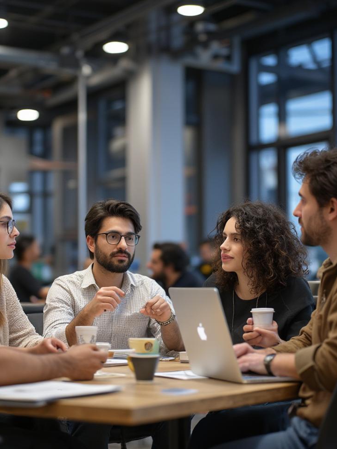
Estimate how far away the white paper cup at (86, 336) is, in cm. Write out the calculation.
Edge pixels: (75, 335), (96, 335)
Actual size ≈ 6.8 cm
Apparent size = 96 - 75 = 21 px
Focal length ≈ 700 px
Distance = focal length × actual size / apparent size = 700 × 6.8 / 21 = 226.7 cm
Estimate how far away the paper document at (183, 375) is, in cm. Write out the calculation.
Edge pixels: (154, 374), (205, 378)
Actual size ≈ 15.6 cm
Apparent size = √((205 - 154)² + (378 - 374)²) = 51 px
Distance = focal length × actual size / apparent size = 700 × 15.6 / 51 = 214.1 cm
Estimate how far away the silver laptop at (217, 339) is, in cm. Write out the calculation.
Edge pixels: (169, 290), (290, 380)
Actual size ≈ 44.0 cm
Apparent size = √((290 - 169)² + (380 - 290)²) = 151 px
Distance = focal length × actual size / apparent size = 700 × 44.0 / 151 = 204.0 cm
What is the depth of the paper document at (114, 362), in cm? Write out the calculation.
Edge pixels: (104, 363), (127, 362)
Actual size ≈ 8.3 cm
Apparent size = √((127 - 104)² + (363 - 362)²) = 23 px
Distance = focal length × actual size / apparent size = 700 × 8.3 / 23 = 252.6 cm
